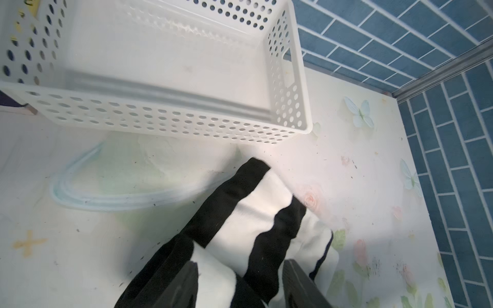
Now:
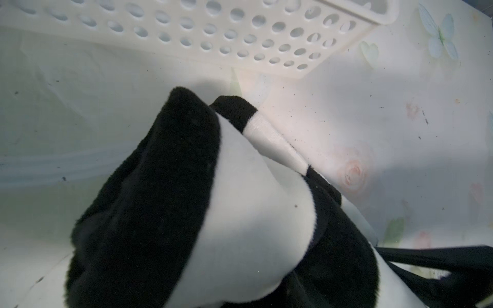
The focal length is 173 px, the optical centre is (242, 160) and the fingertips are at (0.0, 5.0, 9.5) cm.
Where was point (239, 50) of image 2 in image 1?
[241, 138]
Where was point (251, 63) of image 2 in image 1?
[247, 142]
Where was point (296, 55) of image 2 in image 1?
[270, 139]
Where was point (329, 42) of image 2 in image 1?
[285, 136]
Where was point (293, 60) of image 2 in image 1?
[268, 141]
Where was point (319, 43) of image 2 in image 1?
[280, 136]
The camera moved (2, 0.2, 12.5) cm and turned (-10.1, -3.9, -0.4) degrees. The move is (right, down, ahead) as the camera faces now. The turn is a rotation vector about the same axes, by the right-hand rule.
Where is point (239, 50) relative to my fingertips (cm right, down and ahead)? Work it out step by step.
Same point in image 1: (241, 138)
Lens distortion: small
With the camera's turn undone = (241, 138) rotated by (10.1, 3.9, 0.4) degrees = (253, 106)
Parallax in y = 106 - 50 = 56 px
Pixels from centre = 106 - 160 = -54 px
Depth = (focal length * move down - pixels from centre * move ahead) / parallax = (173 * 0.2 - (-54) * 12.5) / 56 = (34.6 - (-675)) / 56 = 709.6 / 56 = 12.7 cm
Right of the camera ≈ -0.2 cm
Down from the camera ≈ -7.6 cm
Offset = (right, down, depth) - fingertips = (-0.2, -7.6, 12.7) - (0.0, 5.0, 9.5) = (-0.2, -12.6, 3.2) cm
Between the fingers? no
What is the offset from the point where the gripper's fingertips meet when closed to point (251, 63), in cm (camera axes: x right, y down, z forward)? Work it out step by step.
Same point in image 1: (247, 142)
Lens distortion: small
With the camera's turn undone = (247, 142) rotated by (10.1, 3.9, 0.4) degrees = (259, 110)
Parallax in y = 110 - 63 = 47 px
Pixels from centre = 110 - 160 = -50 px
Depth = (focal length * move down - pixels from centre * move ahead) / parallax = (173 * 0.2 - (-50) * 12.5) / 47 = (34.6 - (-625)) / 47 = 659.6 / 47 = 14.0 cm
Right of the camera ≈ 0.7 cm
Down from the camera ≈ -7.4 cm
Offset = (right, down, depth) - fingertips = (0.7, -7.4, 14.0) - (0.0, 5.0, 9.5) = (0.7, -12.4, 4.5) cm
Between the fingers? no
